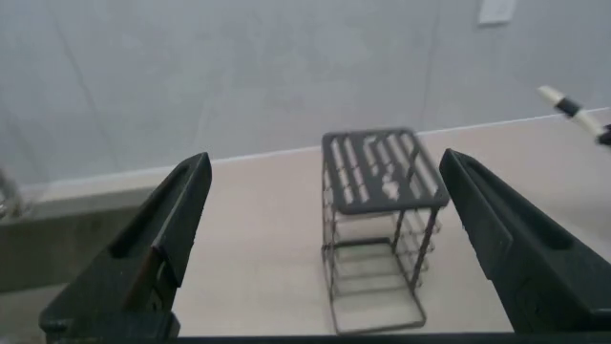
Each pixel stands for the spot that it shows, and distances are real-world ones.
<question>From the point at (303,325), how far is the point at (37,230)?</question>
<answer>60.4 centimetres</answer>
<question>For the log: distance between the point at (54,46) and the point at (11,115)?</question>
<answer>18.8 centimetres</answer>
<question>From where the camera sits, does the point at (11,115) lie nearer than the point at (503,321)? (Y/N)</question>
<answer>N</answer>
